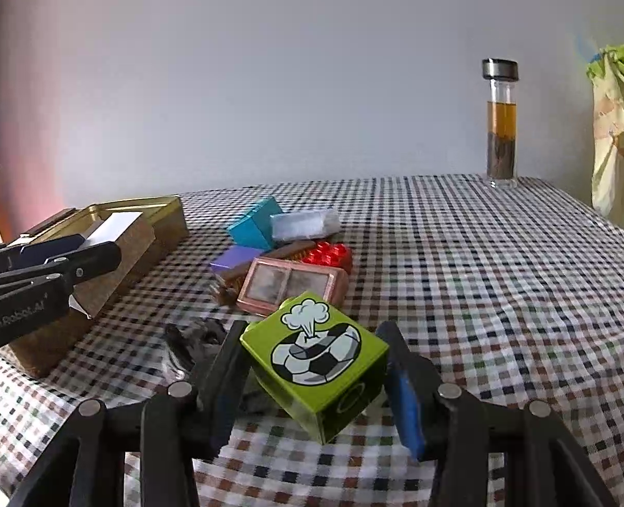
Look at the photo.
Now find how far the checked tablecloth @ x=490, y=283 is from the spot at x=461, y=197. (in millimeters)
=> ~230 millimeters
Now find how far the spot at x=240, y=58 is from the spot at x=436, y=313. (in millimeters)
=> ~524 millimeters
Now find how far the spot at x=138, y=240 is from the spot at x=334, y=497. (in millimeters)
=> ~190 millimeters
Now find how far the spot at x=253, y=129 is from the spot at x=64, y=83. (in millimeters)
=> ~551 millimeters
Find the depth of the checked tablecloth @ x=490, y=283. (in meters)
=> ~0.231 meters
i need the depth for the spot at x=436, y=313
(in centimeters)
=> ~20.9 centimeters
